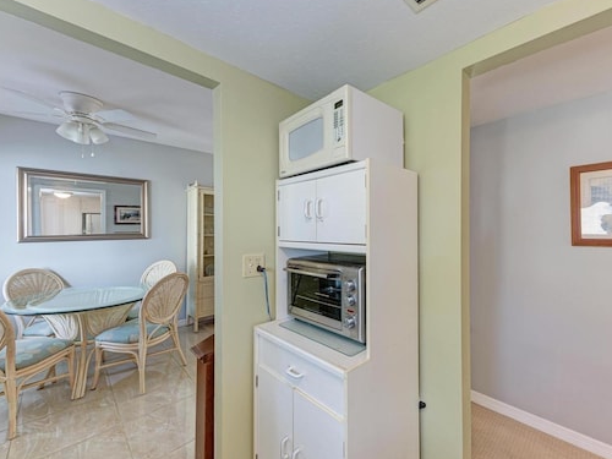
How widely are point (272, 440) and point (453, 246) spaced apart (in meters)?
1.26

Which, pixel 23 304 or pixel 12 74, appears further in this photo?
pixel 23 304

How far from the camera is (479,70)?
124 centimetres

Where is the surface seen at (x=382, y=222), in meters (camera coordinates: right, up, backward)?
(0.33, 0.03, -1.20)

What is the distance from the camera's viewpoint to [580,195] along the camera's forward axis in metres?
1.68

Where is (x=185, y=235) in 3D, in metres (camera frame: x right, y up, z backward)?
(-1.60, -0.08, -4.20)

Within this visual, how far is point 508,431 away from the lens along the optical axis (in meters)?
1.89

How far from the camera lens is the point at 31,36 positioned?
166 cm

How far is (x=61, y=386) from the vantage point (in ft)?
9.25

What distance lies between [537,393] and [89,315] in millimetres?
3531

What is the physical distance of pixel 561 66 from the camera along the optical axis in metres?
1.38

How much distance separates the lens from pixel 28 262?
10.5 feet

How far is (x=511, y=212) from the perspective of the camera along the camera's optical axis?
2016 millimetres

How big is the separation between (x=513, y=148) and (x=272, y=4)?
1916 mm

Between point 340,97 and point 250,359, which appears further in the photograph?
point 250,359

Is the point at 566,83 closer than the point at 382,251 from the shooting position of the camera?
No

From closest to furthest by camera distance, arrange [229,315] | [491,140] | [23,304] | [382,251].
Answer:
[382,251]
[229,315]
[491,140]
[23,304]

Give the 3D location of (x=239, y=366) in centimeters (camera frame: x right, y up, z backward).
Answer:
(-32, -70, -155)

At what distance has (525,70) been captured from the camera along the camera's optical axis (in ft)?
4.72

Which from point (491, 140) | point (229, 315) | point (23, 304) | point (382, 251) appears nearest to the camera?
point (382, 251)

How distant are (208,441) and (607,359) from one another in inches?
91.8

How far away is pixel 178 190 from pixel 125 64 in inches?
91.9

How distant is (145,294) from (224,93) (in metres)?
2.17
